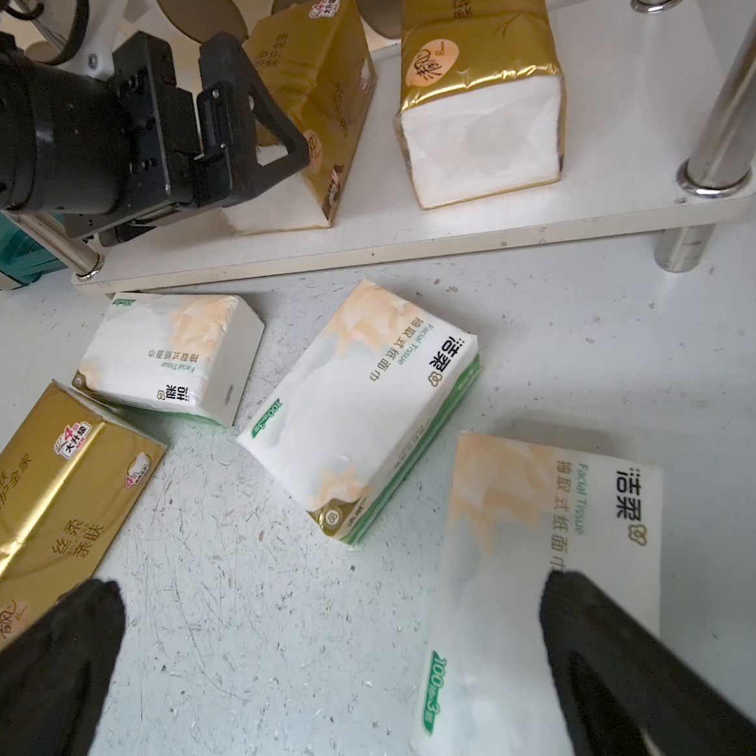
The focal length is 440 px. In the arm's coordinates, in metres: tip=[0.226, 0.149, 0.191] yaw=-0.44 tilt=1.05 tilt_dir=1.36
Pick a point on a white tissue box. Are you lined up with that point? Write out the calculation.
White tissue box: at (170, 353)
Where the gripper would land if lowered vertically: (429, 627)
Gap right in the image ≈ -0.176 m
Gap up in the image ≈ 0.170 m
Image right, in the arm's axes = (cos(yaw), sin(yaw)) = (cos(-0.44), sin(-0.44)) = (0.905, -0.426)
Image up, in the arm's axes = (-sin(yaw), cos(yaw)) = (0.426, 0.905)
Move = gap right * image right + gap up * image up = -0.176 * (0.905, -0.426) + 0.170 * (0.426, 0.905) = (-0.087, 0.229) m
New position = tip + move = (0.226, 0.149) + (-0.087, 0.229) = (0.139, 0.378) m
Length of the move = sqrt((-0.087)^2 + 0.229^2) = 0.245 m
Lined up (within 0.02 m)? 0.245 >= 0.02, so no
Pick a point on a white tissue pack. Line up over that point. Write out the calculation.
White tissue pack: at (545, 508)
Where the gripper would land if lowered vertically: (429, 627)
Gap right in the image ≈ 0.060 m
Gap up in the image ≈ 0.045 m
Image right, in the arm's axes = (cos(yaw), sin(yaw)) = (cos(-0.44), sin(-0.44)) = (0.905, -0.426)
Image up, in the arm's axes = (-sin(yaw), cos(yaw)) = (0.426, 0.905)
Move = gap right * image right + gap up * image up = 0.060 * (0.905, -0.426) + 0.045 * (0.426, 0.905) = (0.073, 0.015) m
New position = tip + move = (0.226, 0.149) + (0.073, 0.015) = (0.299, 0.164) m
Length of the move = sqrt(0.073^2 + 0.015^2) = 0.075 m
Lined up already (within 0.02 m)? 0.075 >= 0.02, so no
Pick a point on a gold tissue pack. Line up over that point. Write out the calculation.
Gold tissue pack: at (26, 541)
Where the gripper would land if lowered vertically: (429, 627)
Gap right in the image ≈ -0.255 m
Gap up in the image ≈ 0.044 m
Image right, in the arm's axes = (cos(yaw), sin(yaw)) = (cos(-0.44), sin(-0.44)) = (0.905, -0.426)
Image up, in the arm's axes = (-sin(yaw), cos(yaw)) = (0.426, 0.905)
Move = gap right * image right + gap up * image up = -0.255 * (0.905, -0.426) + 0.044 * (0.426, 0.905) = (-0.212, 0.148) m
New position = tip + move = (0.226, 0.149) + (-0.212, 0.148) = (0.014, 0.297) m
Length of the move = sqrt((-0.212)^2 + 0.148^2) = 0.259 m
Lined up already (within 0.02 m)? 0.259 >= 0.02, so no
